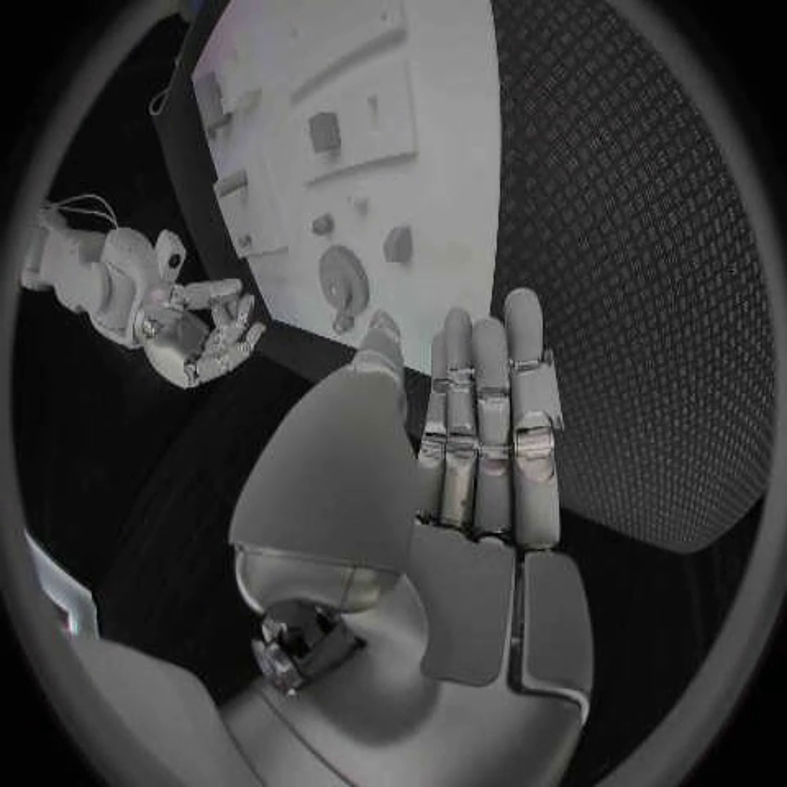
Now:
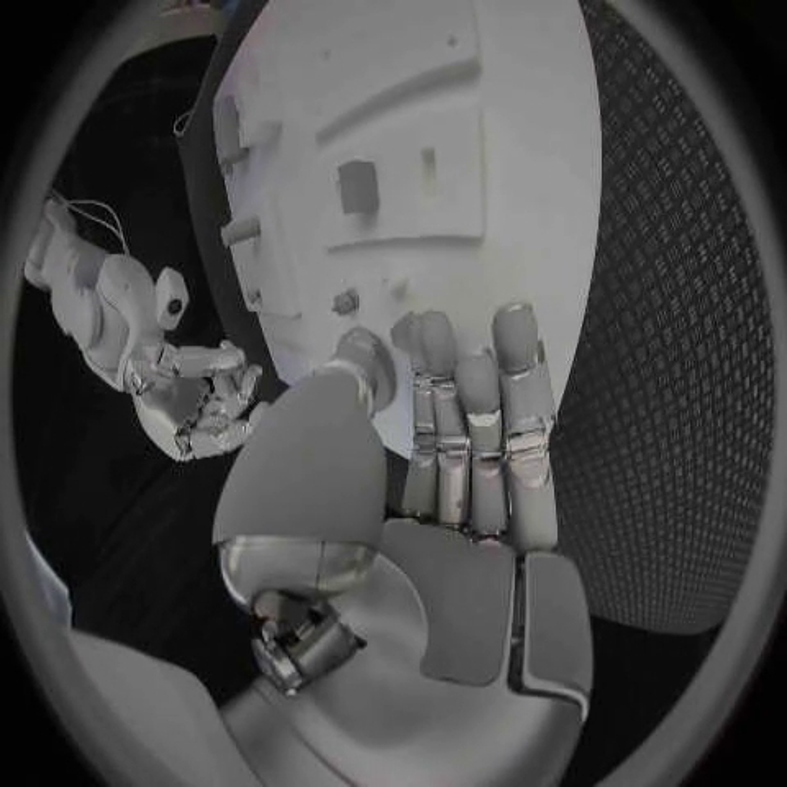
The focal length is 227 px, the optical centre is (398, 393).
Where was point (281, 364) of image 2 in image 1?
[269, 299]
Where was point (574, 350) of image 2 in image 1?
[499, 228]
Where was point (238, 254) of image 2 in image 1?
[226, 207]
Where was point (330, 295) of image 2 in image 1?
[309, 221]
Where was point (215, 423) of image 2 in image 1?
[217, 350]
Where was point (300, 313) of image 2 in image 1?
[287, 246]
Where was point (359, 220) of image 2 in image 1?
[327, 157]
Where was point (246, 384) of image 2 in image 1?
[242, 311]
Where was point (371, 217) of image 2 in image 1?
[336, 153]
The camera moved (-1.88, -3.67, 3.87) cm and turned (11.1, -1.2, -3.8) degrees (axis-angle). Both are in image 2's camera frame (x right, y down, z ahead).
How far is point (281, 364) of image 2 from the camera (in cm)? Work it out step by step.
Same point in image 1: (269, 299)
Lens distortion: too large to triangulate
Depth: about 32.8 cm
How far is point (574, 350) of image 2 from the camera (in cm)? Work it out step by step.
Same point in image 1: (499, 228)
Lens distortion: too large to triangulate
Depth: about 9.5 cm
